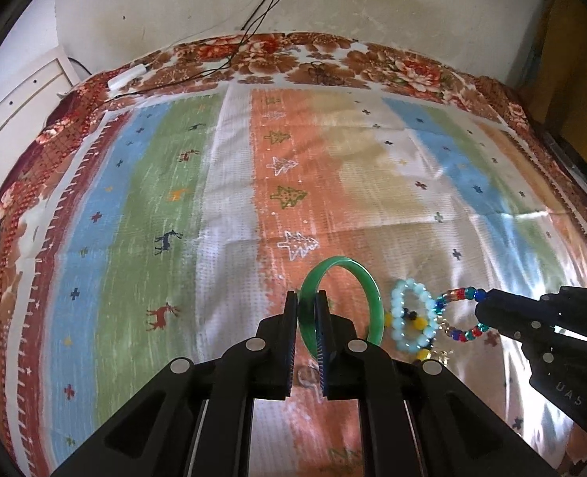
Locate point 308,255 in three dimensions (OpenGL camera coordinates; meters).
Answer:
(0.016, -0.017, -0.248)

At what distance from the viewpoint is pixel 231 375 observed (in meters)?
0.064

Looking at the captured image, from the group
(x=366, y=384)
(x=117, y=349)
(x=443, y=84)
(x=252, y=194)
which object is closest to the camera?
(x=366, y=384)

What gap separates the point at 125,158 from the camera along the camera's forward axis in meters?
0.327

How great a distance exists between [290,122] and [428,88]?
1.905 feet

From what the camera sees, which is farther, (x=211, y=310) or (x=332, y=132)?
(x=332, y=132)

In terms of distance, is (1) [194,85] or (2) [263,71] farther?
(2) [263,71]

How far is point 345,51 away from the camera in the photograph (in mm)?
614

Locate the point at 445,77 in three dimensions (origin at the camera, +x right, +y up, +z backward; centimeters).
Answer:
(54.7, 59.4, -61.0)

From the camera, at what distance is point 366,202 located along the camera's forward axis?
0.961 ft

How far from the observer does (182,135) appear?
362 mm

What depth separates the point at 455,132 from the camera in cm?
46.2

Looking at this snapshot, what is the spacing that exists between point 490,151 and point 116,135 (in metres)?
0.883

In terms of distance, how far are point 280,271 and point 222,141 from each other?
0.797 feet

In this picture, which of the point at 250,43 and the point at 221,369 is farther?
the point at 250,43

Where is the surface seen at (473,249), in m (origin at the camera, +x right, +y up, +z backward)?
(0.236, -0.014, -0.255)

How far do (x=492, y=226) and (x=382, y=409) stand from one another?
1.200ft

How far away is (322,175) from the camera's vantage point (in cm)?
31.8

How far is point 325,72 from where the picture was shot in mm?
567

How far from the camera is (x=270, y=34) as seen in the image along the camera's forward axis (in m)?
0.616

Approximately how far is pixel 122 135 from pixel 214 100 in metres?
0.210

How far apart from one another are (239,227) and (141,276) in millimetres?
121

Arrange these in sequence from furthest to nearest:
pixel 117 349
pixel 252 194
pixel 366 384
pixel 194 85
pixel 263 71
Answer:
pixel 263 71 > pixel 194 85 > pixel 252 194 > pixel 117 349 > pixel 366 384
